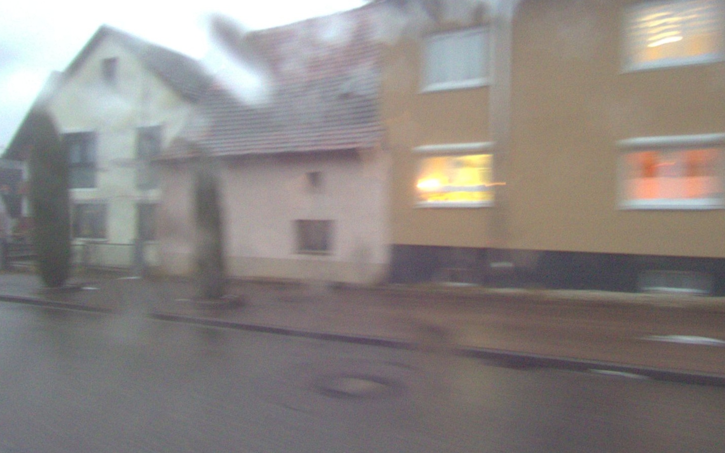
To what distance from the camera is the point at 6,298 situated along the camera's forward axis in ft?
36.3

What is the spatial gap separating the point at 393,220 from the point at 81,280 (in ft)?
30.8

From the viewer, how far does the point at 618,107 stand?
9469 millimetres

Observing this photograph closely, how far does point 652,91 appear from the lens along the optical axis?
30.3 ft

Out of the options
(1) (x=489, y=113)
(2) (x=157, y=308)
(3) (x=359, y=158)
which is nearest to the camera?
(1) (x=489, y=113)

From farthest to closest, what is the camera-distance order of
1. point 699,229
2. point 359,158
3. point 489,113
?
point 359,158
point 489,113
point 699,229

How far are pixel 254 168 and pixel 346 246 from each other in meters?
3.42

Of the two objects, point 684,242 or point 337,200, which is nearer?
point 684,242

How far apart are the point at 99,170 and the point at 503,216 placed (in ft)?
49.7

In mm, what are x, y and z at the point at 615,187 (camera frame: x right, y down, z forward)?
(4727, -708, 9538)

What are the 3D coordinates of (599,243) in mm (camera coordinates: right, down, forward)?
(4485, 319, 9667)

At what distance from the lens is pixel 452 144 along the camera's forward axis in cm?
1076

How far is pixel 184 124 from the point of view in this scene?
17.0 meters

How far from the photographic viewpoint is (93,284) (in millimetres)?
13214

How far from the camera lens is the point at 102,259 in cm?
1854

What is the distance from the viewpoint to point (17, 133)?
3815 cm

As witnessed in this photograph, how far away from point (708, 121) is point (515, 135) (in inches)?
127

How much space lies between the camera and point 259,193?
1318cm

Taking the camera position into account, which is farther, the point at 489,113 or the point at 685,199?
the point at 489,113

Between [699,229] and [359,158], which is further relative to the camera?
[359,158]

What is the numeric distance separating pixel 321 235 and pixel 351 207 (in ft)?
3.82

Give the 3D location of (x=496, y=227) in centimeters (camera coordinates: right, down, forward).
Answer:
(278, 1, 1050)

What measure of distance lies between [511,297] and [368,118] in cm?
549
